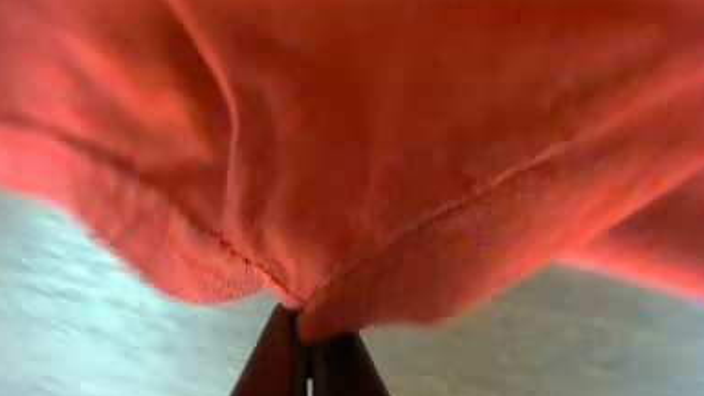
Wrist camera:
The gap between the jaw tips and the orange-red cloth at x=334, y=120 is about 39 mm.
